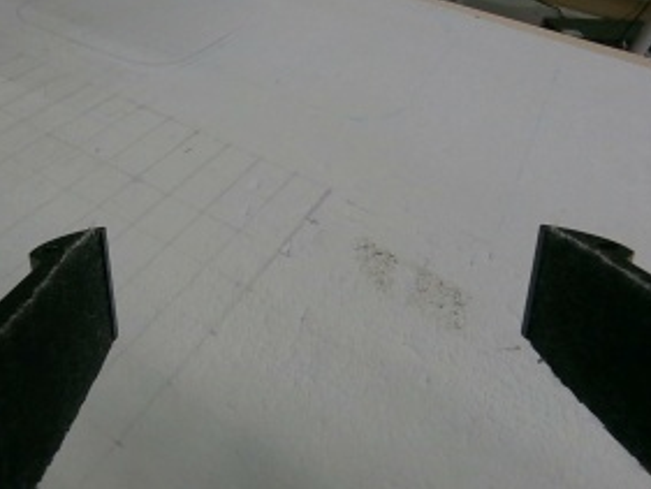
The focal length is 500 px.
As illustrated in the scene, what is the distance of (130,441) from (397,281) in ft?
0.377

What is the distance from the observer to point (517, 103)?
1.065 ft

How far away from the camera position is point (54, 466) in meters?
0.136

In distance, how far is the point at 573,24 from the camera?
204.2 centimetres

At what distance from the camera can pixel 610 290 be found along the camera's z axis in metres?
0.083

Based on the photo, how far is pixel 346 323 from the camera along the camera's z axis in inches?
7.44

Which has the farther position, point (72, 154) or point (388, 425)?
point (72, 154)

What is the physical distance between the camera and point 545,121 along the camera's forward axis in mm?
313

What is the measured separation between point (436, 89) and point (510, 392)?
0.668 ft

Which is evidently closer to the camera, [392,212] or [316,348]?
[316,348]

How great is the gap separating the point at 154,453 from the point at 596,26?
2.362m

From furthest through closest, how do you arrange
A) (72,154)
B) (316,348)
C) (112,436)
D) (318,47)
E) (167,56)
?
(318,47) → (167,56) → (72,154) → (316,348) → (112,436)

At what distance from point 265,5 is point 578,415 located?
337 millimetres

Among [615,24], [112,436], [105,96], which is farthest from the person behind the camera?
[615,24]

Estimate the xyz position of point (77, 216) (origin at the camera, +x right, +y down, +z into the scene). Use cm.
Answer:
(-10.5, -1.2, 20.2)

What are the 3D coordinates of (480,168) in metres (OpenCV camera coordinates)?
(0.079, -0.040, 0.271)

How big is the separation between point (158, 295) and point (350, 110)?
0.163m

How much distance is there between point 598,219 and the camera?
0.256 m

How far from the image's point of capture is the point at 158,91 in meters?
0.275

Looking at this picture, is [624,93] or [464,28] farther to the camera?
[464,28]

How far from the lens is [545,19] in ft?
6.839

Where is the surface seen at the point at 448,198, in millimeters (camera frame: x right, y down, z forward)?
(58, -22, 249)

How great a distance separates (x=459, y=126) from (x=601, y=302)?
0.738 feet
